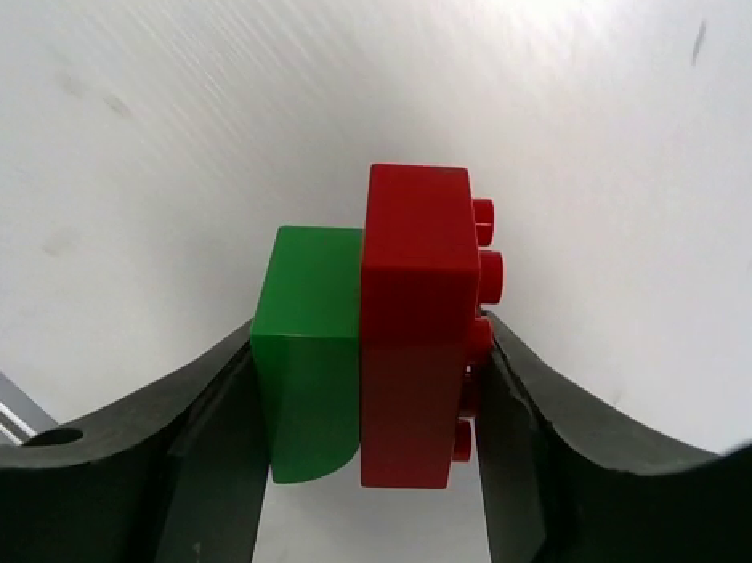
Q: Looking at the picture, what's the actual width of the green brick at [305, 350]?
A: about 1.9 cm
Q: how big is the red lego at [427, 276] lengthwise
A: about 6.9 cm
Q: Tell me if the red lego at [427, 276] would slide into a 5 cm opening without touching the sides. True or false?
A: true
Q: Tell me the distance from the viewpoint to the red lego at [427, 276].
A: about 10.4 cm
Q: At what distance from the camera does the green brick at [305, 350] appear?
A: about 11.4 cm
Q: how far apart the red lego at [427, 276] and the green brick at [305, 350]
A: about 2.8 cm
